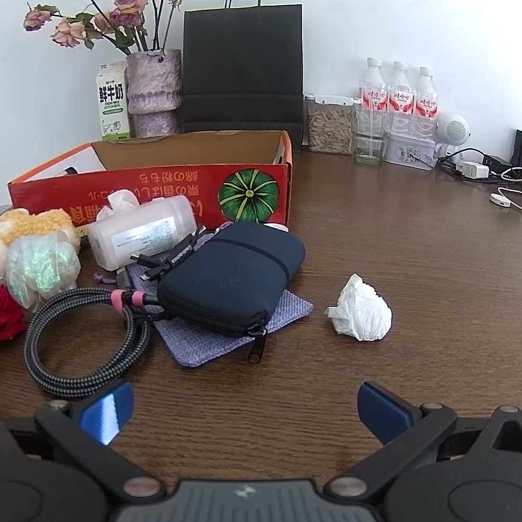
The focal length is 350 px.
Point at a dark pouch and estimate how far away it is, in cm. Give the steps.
Pixel: (228, 288)
Edges: (185, 259), (278, 300)
Span in pixels = sqrt((278 - 185)^2 + (300 - 259)^2) = 102 px
Actual span: about 6.6 cm
Depth = focal length * actual span / span in pixels = 350 * 6.6 / 102 = 22.6 cm
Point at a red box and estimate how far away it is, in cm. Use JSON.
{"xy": [210, 168], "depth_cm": 31.4}
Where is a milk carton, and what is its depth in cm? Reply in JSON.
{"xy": [110, 81], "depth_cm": 65.7}
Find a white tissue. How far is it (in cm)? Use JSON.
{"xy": [360, 316], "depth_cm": 21.6}
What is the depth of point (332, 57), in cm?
63.9
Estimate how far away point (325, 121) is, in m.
0.641
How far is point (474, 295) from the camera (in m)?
0.261
